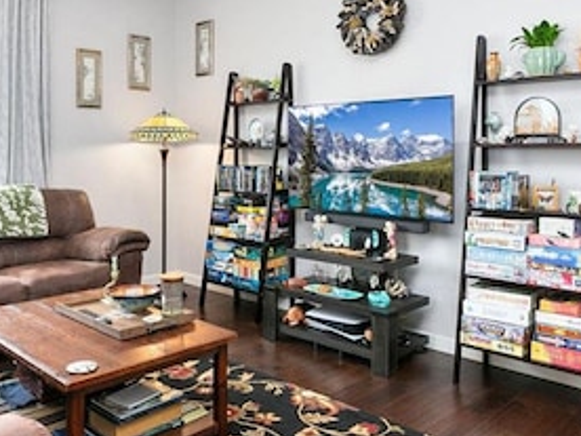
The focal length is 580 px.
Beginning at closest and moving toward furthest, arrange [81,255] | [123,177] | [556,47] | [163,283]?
[163,283] < [556,47] < [81,255] < [123,177]

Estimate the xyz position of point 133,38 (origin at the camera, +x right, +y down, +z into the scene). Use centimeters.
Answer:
(-137, -156, 480)

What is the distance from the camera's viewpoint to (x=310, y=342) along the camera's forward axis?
142 inches

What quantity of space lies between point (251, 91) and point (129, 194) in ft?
4.90

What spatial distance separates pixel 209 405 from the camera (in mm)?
2600

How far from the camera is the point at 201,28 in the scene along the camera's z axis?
16.0 ft

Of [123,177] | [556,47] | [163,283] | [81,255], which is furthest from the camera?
[123,177]

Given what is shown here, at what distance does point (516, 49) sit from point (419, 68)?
1.91 ft

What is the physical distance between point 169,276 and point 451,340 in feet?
6.22

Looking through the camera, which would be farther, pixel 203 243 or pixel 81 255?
pixel 203 243

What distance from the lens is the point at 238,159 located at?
4.63 meters

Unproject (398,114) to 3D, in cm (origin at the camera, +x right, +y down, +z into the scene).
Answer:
(64, -63, 344)

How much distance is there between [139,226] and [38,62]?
5.41 ft

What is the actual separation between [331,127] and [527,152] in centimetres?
119

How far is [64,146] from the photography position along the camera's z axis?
175 inches

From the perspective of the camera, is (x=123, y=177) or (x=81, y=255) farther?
(x=123, y=177)

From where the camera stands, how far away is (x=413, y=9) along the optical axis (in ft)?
11.6

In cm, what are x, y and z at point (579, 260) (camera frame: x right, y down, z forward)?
(130, 18, 273)

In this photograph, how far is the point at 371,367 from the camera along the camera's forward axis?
323cm

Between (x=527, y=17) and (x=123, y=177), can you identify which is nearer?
(x=527, y=17)

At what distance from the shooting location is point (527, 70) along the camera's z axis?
2.96 meters

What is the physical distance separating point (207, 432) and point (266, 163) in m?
2.50

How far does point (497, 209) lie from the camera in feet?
9.92
